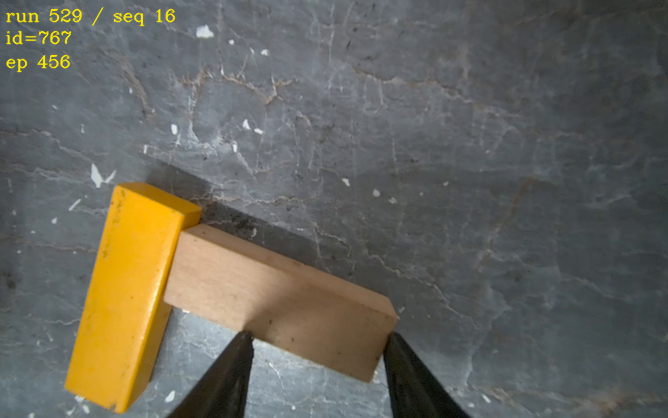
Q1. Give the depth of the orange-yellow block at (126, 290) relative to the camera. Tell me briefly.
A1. It's 9 cm away.

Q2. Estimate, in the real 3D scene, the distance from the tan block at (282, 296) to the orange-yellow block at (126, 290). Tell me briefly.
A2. Around 6 cm.

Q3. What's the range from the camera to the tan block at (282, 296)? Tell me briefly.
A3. Looks like 9 cm.

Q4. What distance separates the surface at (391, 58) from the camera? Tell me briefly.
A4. 9 cm from the camera.

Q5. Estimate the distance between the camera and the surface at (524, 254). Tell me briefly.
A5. Roughly 10 cm from the viewpoint.

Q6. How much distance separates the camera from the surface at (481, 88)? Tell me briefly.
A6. The surface at (481, 88) sits about 9 cm away.

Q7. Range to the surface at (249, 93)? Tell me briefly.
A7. That's 10 cm.

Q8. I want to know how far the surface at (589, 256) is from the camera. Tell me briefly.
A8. 10 cm.

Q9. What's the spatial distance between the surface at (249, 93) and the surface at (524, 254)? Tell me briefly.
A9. It comes to 13 cm.

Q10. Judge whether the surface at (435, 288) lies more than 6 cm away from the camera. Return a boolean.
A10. true

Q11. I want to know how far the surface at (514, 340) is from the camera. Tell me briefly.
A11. That's 11 cm.

